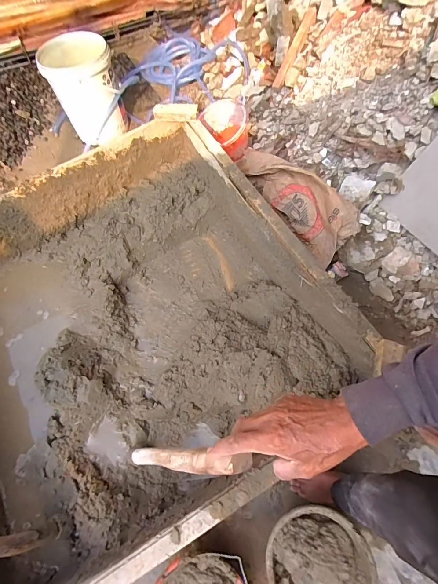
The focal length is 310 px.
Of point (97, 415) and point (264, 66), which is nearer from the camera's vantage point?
point (97, 415)

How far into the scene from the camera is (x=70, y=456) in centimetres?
92.0

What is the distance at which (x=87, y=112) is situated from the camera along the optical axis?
4.581 ft

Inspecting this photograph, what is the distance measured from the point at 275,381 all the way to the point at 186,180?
2.819 ft

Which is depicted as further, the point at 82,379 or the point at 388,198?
the point at 388,198

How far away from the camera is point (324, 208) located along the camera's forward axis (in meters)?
1.12

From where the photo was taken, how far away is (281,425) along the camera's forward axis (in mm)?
344

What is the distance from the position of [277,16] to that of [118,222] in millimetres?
1101

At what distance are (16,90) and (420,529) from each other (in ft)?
7.25

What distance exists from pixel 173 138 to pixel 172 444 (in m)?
1.10

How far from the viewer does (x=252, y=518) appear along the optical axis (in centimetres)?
91.1

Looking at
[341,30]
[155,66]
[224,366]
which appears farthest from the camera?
[155,66]

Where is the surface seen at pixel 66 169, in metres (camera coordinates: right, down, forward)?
(-0.533, -0.427, 1.102)

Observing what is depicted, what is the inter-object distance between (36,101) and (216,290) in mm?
1432

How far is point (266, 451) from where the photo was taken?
34.2 centimetres

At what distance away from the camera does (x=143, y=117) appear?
5.318 ft

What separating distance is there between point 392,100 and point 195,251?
2.781 ft

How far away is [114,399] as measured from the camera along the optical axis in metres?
1.02

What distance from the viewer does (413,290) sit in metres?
1.12

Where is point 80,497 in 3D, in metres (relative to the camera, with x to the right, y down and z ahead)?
(-0.378, 0.560, 0.859)

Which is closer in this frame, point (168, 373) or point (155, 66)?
point (168, 373)

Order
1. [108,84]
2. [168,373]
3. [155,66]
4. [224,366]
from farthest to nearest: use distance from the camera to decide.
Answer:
[155,66], [108,84], [168,373], [224,366]

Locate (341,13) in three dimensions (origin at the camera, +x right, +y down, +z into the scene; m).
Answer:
(0.463, -1.048, 1.186)
